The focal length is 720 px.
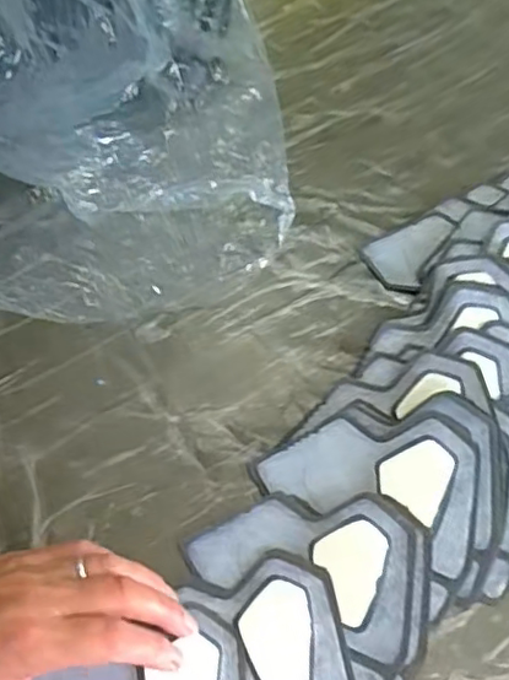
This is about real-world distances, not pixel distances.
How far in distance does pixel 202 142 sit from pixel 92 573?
32.4cm

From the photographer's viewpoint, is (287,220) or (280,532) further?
(287,220)

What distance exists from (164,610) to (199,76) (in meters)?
0.39

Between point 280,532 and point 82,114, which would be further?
point 82,114

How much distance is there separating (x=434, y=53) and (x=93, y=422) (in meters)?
0.43

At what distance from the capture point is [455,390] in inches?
16.48

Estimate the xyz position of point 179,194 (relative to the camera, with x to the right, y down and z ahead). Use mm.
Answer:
(-51, -95, 493)

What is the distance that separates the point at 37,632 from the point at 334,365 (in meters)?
0.24

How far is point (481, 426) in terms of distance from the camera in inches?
15.75

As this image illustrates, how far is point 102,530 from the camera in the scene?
396 millimetres

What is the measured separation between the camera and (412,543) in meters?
0.38

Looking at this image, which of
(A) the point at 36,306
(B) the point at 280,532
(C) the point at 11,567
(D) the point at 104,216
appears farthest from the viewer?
(D) the point at 104,216

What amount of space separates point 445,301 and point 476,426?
0.315ft

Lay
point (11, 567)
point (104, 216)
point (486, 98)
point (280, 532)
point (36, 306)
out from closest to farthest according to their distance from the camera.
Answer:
point (11, 567) < point (280, 532) < point (36, 306) < point (104, 216) < point (486, 98)

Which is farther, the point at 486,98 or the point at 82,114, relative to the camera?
the point at 486,98

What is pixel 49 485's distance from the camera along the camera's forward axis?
1.345ft

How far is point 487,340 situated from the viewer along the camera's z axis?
0.44 m

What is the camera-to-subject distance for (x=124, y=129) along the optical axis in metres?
0.51

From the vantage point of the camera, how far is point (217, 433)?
43.5 cm

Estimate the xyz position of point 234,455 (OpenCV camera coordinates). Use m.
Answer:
(-0.012, 0.072, 0.428)

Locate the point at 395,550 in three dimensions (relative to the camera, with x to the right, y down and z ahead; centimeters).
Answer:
(7.4, 11.3, 37.3)

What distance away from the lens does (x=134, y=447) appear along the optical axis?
42.5 cm

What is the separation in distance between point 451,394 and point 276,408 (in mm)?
105
